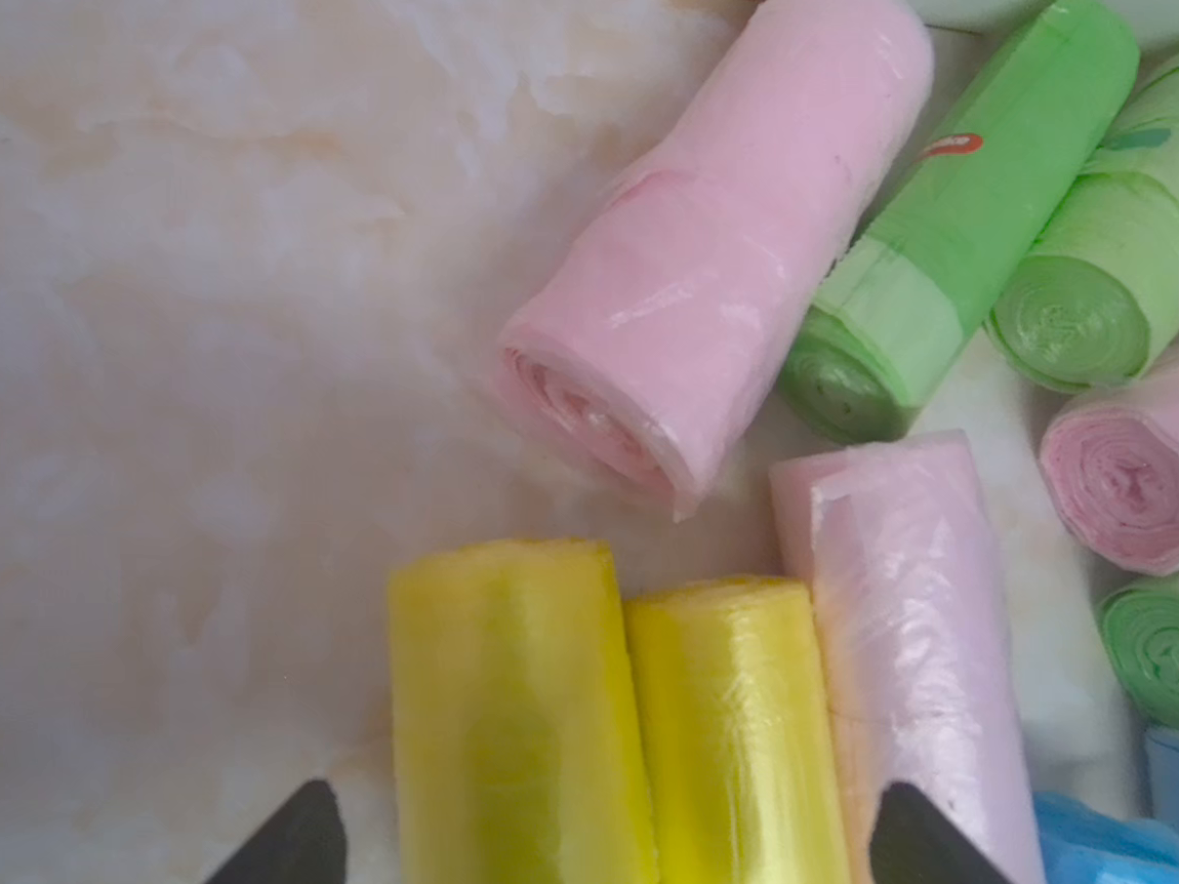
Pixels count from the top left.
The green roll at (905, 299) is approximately 36 mm in width.
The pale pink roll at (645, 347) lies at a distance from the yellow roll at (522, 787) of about 80 mm.
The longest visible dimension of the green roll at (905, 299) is 149 mm.
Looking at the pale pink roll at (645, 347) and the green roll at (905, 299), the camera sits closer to the pale pink roll.
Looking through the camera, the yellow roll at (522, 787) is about 124 mm away.
